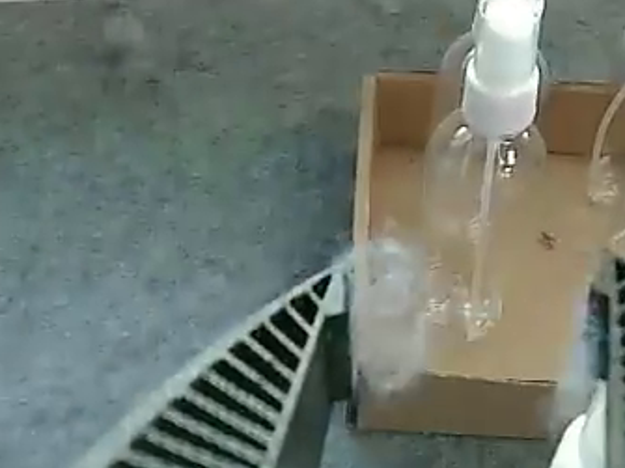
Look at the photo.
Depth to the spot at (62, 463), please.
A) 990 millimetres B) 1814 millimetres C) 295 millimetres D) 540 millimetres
C) 295 millimetres
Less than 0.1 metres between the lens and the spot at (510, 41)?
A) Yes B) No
B) No
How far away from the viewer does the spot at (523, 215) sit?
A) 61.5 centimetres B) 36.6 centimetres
B) 36.6 centimetres
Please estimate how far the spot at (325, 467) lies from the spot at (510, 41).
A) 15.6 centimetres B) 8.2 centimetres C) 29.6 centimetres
A) 15.6 centimetres
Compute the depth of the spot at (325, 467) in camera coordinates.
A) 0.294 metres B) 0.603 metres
A) 0.294 metres
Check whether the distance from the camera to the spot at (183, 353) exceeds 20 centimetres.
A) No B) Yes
B) Yes
